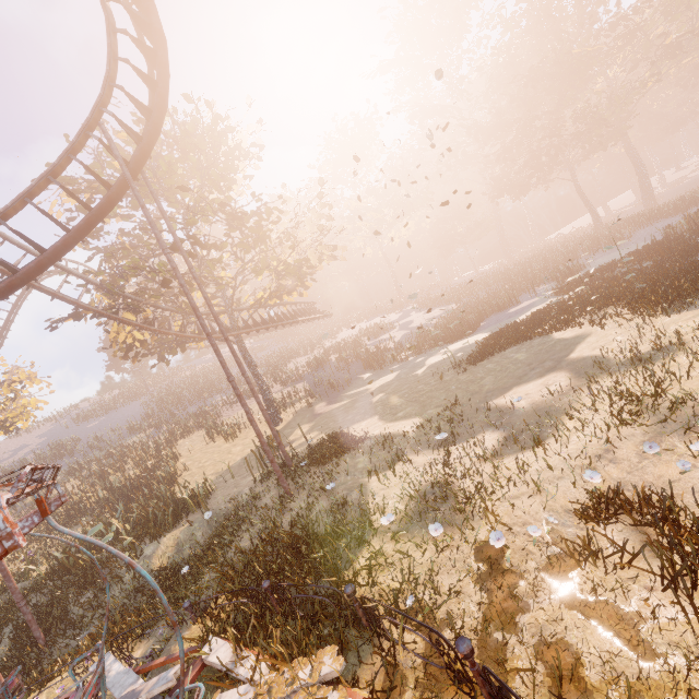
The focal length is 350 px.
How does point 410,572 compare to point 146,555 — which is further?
point 146,555

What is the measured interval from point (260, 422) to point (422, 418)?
15.2 metres

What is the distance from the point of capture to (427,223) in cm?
7494

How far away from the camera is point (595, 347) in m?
10.2

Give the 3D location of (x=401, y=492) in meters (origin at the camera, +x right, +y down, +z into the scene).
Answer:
(1.17, 3.22, 7.90)

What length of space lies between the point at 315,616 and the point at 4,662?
37.2 feet

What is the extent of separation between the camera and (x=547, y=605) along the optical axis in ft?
13.4

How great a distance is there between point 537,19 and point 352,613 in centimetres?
5983

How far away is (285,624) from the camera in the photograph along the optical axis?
581cm

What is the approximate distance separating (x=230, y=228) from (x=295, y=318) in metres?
12.2

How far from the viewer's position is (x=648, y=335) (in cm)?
906

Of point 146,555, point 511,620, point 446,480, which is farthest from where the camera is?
point 146,555

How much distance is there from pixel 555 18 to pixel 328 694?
56.5m

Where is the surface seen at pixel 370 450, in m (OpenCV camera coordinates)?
(0.64, 3.04, 10.53)

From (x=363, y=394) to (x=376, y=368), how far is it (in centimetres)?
552

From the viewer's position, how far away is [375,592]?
18.3 ft

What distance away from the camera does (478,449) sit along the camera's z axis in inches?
338

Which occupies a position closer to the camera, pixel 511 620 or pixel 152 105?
pixel 511 620

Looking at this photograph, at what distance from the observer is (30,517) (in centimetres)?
351

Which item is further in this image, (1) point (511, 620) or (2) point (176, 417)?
(2) point (176, 417)

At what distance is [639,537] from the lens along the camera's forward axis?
15.2ft

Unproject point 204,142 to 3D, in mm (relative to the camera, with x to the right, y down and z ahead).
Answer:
(-8398, -12010, 20281)

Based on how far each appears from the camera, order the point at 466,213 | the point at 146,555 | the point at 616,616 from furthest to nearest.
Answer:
the point at 466,213, the point at 146,555, the point at 616,616
